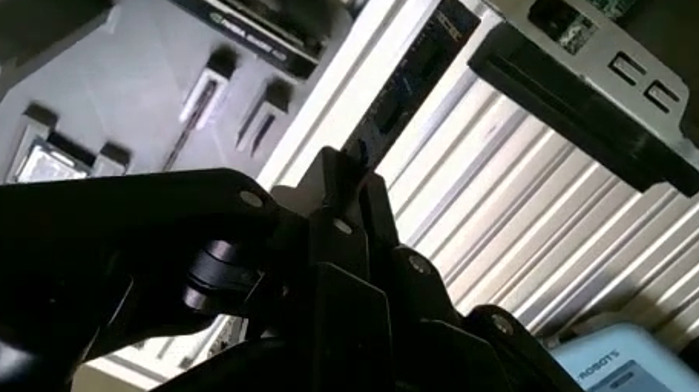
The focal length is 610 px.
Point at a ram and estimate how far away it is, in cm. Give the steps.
Position in the image: (422, 75)
Edge pixels: (366, 145), (464, 6)
Size in pixels = sqrt((464 - 366)**2 + (145 - 6)**2) = 170 px
Physical size ~ 4.0 cm
Distance from the camera = focal length * physical size / size in pixels = 610 * 4.0 / 170 = 14.4 cm
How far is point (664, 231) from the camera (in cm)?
40.3
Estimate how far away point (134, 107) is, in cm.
35.3
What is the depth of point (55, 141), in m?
0.36
